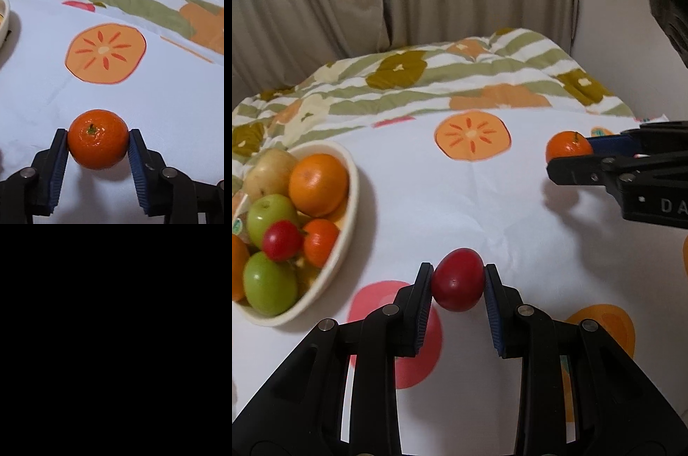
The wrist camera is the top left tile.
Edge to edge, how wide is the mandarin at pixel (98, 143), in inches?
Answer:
1.4 inches
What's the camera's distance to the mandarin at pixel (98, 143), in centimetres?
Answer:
10.0 centimetres
